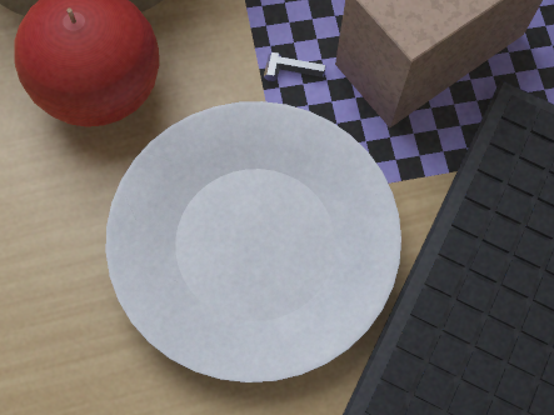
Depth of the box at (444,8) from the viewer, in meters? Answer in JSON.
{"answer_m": 0.416}
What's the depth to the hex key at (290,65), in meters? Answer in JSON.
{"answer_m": 0.486}
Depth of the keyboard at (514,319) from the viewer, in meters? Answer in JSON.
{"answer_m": 0.424}
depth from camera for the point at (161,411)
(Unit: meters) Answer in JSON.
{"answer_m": 0.424}
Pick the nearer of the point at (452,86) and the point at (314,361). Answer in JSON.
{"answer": "point at (314,361)"}
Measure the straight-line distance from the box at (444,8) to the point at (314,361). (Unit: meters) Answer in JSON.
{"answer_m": 0.197}
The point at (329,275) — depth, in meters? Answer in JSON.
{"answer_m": 0.444}
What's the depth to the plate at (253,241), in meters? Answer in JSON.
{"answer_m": 0.451}
